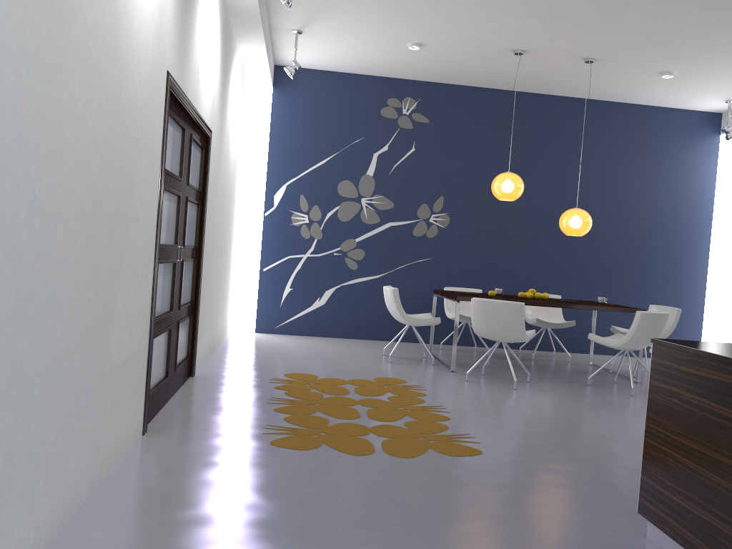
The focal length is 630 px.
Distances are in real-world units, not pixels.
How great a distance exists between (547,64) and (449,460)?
5.42 metres

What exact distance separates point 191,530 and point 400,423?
2.06 meters

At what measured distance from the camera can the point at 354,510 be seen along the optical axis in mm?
2773

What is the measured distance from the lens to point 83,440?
256 centimetres

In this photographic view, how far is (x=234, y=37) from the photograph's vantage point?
6.36 metres

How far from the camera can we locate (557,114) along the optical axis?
8.64 metres

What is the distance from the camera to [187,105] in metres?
4.17

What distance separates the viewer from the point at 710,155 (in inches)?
350

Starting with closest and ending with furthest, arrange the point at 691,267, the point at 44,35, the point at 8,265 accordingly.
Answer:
the point at 8,265 < the point at 44,35 < the point at 691,267

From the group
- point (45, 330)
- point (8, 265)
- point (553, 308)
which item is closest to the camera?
point (8, 265)

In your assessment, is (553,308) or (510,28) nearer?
(510,28)

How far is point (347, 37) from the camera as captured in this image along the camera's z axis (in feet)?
22.9

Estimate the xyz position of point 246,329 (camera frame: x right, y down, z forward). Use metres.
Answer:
(-1.62, 0.74, 8.61)

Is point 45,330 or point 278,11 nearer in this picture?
point 45,330

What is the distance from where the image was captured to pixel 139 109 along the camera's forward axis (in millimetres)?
3035

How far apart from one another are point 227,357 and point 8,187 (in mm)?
4747

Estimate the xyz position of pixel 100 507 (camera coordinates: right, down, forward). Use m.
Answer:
(-1.09, 0.96, 2.60)

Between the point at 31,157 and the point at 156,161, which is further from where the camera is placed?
the point at 156,161

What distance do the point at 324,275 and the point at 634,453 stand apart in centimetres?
505

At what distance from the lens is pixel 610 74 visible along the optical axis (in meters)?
7.57

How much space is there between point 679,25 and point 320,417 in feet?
16.2

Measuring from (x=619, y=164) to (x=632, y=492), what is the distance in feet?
21.1

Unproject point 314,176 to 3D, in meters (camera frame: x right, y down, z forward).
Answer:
(-0.68, -1.28, 8.33)
